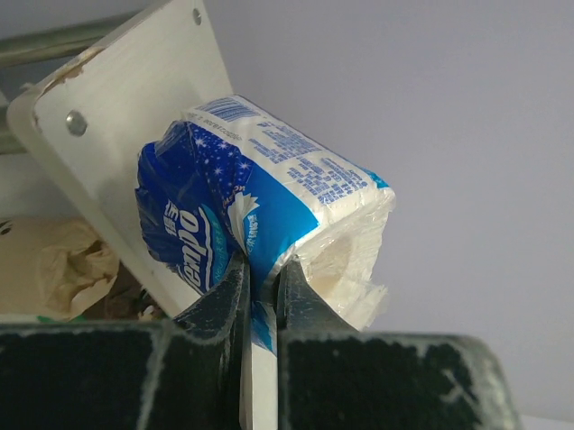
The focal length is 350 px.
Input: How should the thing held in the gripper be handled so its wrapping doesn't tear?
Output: Grip it gently, since its thin plastic wrapping could tear or crumple if squeezed too hard.
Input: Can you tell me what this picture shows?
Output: A dark gripper is holding a blue and white plastic-wrapped pack in front of a white panel and a plain grey wall, with some crumpled brown material at the left.
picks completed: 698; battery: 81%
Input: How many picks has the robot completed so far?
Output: The robot has completed 698 picks.
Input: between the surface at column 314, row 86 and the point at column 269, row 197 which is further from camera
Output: the surface at column 314, row 86
